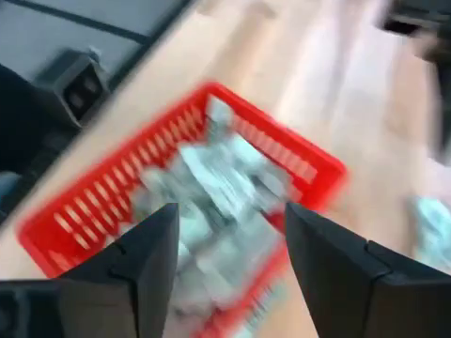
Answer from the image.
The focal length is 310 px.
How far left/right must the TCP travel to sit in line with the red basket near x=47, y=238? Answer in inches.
left: 4 in

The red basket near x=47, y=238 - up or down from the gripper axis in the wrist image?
down

